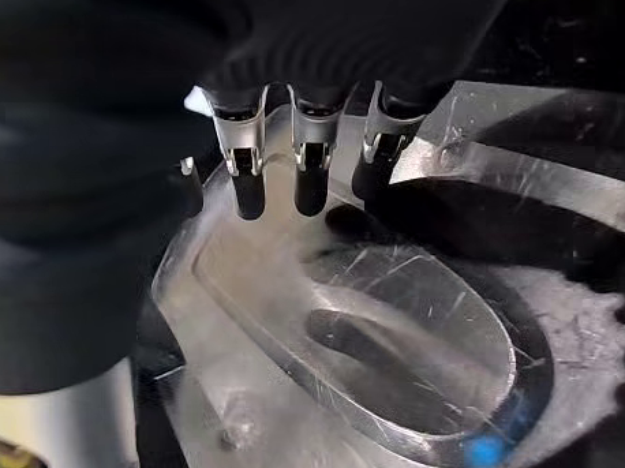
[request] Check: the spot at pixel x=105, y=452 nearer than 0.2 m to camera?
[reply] yes
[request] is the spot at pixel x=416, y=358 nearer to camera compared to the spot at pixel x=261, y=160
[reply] yes
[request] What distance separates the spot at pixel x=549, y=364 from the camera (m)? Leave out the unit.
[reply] 0.101
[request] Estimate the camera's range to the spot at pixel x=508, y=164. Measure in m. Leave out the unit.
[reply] 0.124
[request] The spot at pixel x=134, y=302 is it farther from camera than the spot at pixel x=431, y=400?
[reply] no
